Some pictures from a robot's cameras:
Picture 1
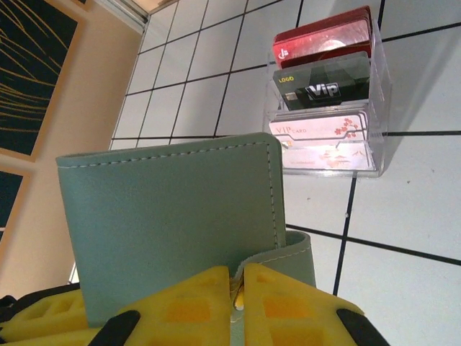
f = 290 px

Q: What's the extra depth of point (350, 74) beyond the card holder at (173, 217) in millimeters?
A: 147
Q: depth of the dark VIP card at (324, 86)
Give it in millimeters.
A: 257
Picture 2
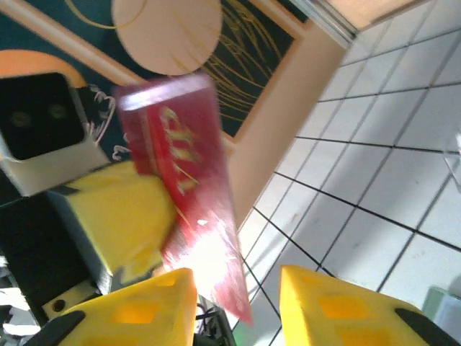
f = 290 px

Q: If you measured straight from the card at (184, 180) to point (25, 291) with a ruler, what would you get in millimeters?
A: 105
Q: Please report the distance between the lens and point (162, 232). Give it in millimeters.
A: 109
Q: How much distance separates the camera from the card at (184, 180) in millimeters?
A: 95
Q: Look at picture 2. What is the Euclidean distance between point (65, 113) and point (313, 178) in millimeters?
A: 459
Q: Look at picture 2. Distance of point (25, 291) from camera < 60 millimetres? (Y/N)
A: N
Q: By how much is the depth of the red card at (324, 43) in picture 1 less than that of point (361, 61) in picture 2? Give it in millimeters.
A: 370
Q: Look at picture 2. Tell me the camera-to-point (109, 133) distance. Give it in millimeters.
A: 641
